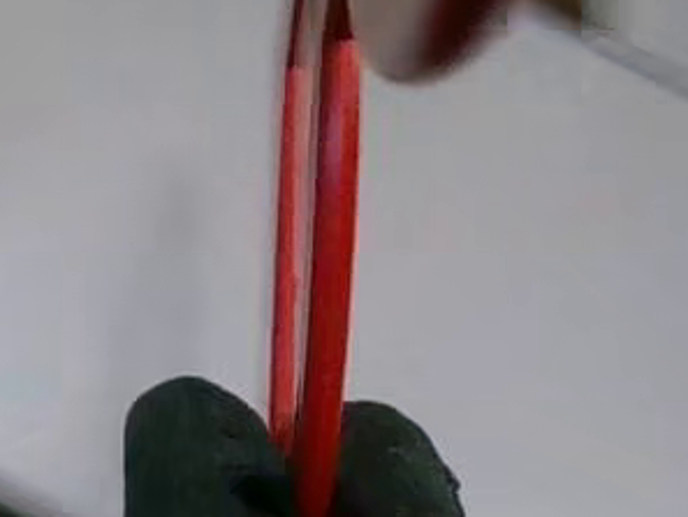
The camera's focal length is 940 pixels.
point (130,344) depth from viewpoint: 0.306 metres.
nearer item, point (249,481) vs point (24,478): Point (249,481).
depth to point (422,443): 0.084 metres.
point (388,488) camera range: 0.074 metres.
